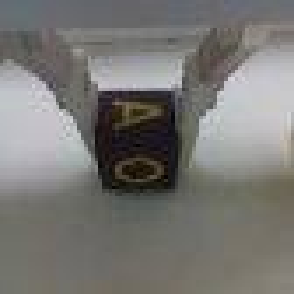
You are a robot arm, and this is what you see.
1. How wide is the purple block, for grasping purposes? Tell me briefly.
My estimate is 3.4 centimeters.
